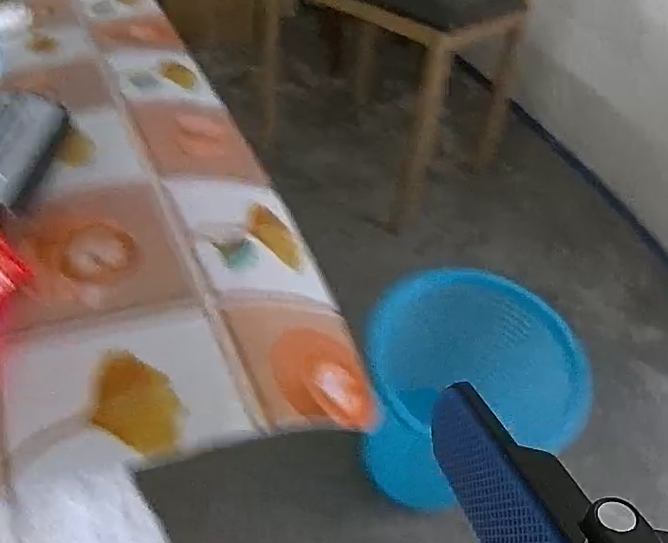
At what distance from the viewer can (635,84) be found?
113.6 centimetres

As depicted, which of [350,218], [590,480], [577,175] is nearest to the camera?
[590,480]

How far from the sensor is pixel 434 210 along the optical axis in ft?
3.979

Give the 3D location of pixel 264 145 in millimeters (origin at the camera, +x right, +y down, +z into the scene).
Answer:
(-153, -282, 1289)

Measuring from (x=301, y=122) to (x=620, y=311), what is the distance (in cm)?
84.7

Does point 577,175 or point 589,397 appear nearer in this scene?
point 589,397

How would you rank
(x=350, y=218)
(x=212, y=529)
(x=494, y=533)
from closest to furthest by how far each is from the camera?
(x=494, y=533)
(x=212, y=529)
(x=350, y=218)

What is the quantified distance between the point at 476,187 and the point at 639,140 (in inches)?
15.92

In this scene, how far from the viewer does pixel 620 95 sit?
1187 millimetres

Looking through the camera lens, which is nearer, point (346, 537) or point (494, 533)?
point (494, 533)

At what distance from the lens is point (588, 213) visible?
1.289 meters

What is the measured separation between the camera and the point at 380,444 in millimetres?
695

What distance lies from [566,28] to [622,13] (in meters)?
0.190

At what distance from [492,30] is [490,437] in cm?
103.8

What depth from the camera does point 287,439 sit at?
0.798m

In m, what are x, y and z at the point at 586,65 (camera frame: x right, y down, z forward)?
(0.634, -0.471, 1.258)

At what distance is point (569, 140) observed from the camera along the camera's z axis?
4.484ft

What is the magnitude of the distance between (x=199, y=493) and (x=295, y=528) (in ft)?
0.442

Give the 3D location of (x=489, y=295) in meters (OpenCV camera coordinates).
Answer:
(0.205, 0.033, 0.748)

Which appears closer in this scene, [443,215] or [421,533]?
[421,533]

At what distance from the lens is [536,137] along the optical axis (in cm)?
149.9

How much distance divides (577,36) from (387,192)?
2.083 feet

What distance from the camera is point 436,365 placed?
0.785m
